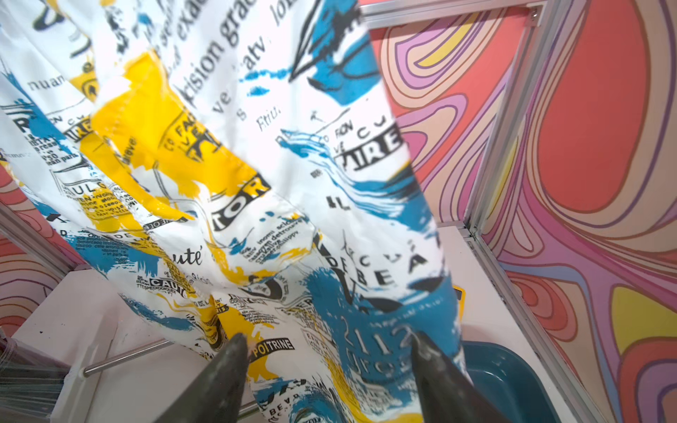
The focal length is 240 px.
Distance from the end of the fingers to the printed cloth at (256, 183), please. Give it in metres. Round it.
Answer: 0.07m.
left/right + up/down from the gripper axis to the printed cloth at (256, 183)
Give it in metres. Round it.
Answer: Left: 0.03m, up: 0.05m.
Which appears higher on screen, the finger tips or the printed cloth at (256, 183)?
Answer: The printed cloth at (256, 183).
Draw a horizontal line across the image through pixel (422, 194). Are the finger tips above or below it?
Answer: Below.
